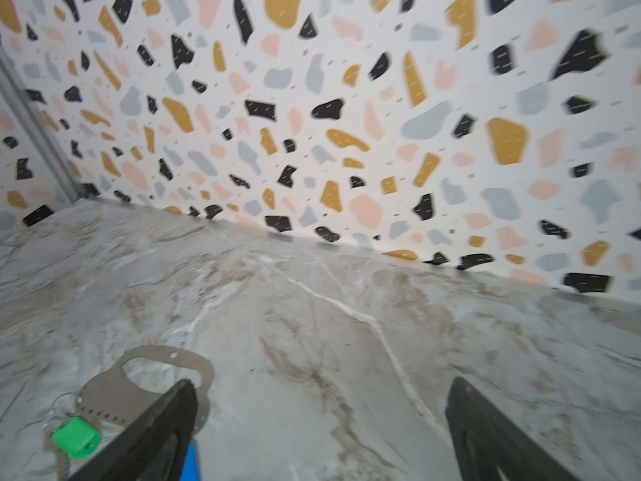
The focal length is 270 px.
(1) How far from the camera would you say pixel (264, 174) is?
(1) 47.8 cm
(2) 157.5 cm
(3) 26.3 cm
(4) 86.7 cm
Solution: (1)
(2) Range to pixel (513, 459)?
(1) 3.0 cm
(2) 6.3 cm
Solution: (2)
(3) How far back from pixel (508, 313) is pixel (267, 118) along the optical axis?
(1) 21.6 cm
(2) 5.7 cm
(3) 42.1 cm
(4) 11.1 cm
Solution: (2)
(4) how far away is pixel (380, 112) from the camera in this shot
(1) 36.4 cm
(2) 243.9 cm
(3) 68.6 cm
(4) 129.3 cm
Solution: (1)
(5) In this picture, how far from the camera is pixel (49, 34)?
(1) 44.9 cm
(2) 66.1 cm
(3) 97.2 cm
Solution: (1)
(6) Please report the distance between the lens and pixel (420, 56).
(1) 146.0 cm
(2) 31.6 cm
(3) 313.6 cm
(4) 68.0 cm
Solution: (2)
